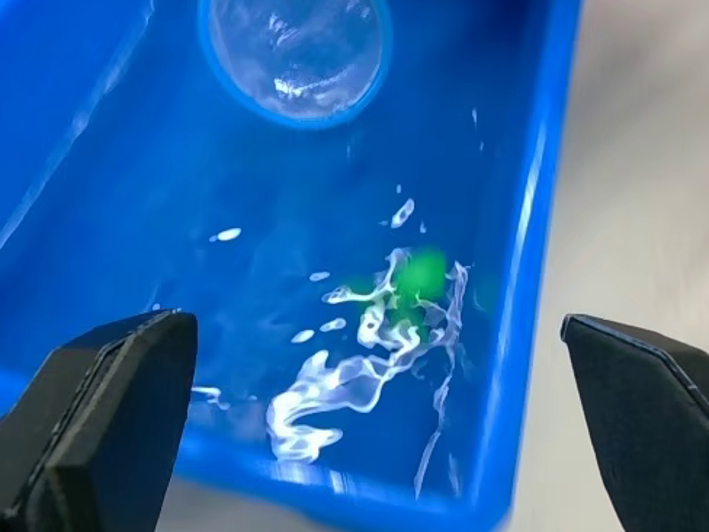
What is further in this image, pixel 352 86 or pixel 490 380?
pixel 352 86

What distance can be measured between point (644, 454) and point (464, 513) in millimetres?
51

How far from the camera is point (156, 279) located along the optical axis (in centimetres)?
19.5

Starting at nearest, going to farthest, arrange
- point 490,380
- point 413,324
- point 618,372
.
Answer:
point 618,372, point 490,380, point 413,324

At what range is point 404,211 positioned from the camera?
8.12 inches

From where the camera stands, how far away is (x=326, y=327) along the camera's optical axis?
0.606 feet

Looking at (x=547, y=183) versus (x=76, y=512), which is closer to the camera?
(x=76, y=512)

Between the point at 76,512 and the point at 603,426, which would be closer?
the point at 76,512

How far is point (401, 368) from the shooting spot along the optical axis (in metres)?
0.18

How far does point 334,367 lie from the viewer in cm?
17.8

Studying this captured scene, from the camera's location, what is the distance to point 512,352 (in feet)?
0.44

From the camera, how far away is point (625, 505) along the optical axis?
7.9 centimetres

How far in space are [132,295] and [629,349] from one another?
160 mm

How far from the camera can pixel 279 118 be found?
0.687ft

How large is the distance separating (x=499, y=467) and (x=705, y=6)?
0.32 m

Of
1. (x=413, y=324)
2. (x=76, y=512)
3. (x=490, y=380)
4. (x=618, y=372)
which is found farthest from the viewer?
(x=413, y=324)

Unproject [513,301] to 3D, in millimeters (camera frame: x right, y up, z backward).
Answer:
(39, -9, -139)

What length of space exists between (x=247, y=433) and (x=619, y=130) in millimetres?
219

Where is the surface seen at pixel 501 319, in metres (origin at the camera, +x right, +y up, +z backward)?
(0.036, -0.013, -0.138)

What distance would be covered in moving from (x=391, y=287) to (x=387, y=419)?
4.5 cm

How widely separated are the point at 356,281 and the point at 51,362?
129 millimetres

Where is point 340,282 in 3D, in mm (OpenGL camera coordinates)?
(-5, -6, -193)

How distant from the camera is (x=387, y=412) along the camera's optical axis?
170 millimetres
